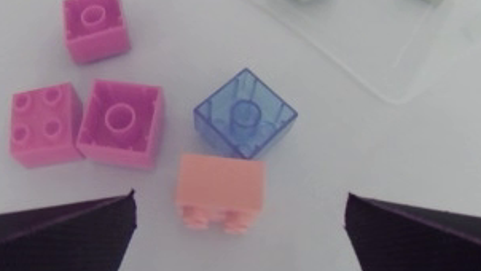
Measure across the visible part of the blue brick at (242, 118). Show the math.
Actual size ~ 3.2 cm
Edges: (215, 91), (269, 145)
Size in the image = sqrt((269 - 215)**2 + (145 - 91)**2) = 76 px
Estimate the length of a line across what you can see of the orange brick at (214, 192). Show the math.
Actual size ~ 3.1 cm
Edges: (176, 188), (262, 199)
Size in the image = sqrt((262 - 176)**2 + (199 - 188)**2) = 87 px
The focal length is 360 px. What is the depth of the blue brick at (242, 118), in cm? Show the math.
Depth = focal length * actual size / size in the image = 360 * 3.2 / 76 = 15.2 cm
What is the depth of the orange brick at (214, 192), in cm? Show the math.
Depth = focal length * actual size / size in the image = 360 * 3.1 / 87 = 12.8 cm
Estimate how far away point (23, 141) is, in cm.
13.4
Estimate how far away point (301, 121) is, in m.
0.176
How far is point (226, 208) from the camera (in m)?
0.124
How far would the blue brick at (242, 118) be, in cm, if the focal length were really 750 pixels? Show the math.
Depth = focal length * actual size / size in the image = 750 * 3.2 / 76 = 31.6 cm
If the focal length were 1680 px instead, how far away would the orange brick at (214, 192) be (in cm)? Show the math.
Depth = focal length * actual size / size in the image = 1680 * 3.1 / 87 = 59.9 cm
